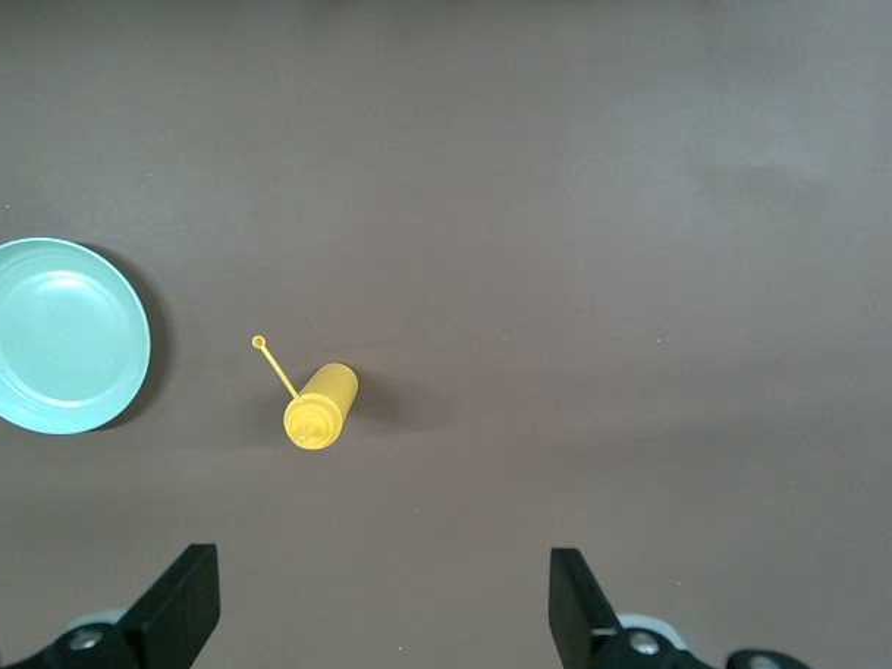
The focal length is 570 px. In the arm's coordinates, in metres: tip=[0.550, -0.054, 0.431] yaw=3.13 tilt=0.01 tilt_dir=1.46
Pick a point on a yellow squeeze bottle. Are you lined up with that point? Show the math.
Yellow squeeze bottle: pixel (316, 411)
Where the gripper would land: (412, 357)
Error right in the image ~ -0.075 m
Error up in the image ~ -0.022 m
Image right, in the arm's axes = (cos(yaw), sin(yaw)) = (cos(3.13), sin(3.13)) = (-1.000, 0.012)
Image up, in the arm's axes = (-sin(yaw), cos(yaw)) = (-0.012, -1.000)
Move = error right * image right + error up * image up = -0.075 * (-1.000, 0.012) + (-0.022) * (-0.012, -1.000) = (0.075, 0.021) m
Target = tip + move = (0.550, -0.054) + (0.075, 0.021) = (0.625, -0.033) m
Length of the move = sqrt(0.075**2 + 0.021**2) = 0.078 m
Lined up (within 0.02 m)? 0.078 >= 0.02, so no
